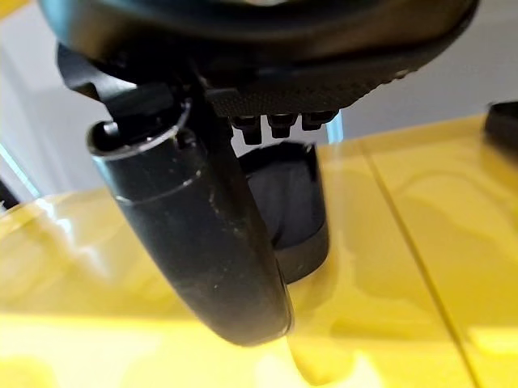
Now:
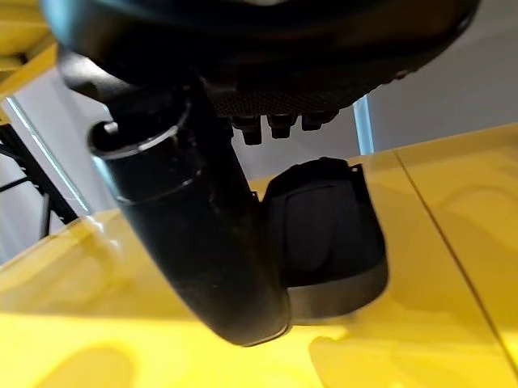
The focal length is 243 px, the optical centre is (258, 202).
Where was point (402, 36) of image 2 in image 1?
on the gripper
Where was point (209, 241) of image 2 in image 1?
on the gripper
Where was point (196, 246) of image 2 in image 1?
on the gripper
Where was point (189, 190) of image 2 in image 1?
on the gripper
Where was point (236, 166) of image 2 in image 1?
on the gripper
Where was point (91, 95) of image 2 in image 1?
on the gripper
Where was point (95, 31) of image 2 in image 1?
on the gripper
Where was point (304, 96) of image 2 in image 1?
on the gripper
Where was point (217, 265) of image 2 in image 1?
on the gripper
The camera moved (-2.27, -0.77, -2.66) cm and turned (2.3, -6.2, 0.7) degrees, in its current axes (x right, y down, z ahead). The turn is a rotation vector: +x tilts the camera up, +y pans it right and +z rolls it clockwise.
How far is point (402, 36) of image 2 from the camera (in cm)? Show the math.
Same point in image 1: it moves with the camera, so can't triangulate
Estimated depth ~ 4.7 cm
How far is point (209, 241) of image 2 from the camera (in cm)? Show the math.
Same point in image 1: it moves with the camera, so can't triangulate
Estimated depth ~ 6.2 cm
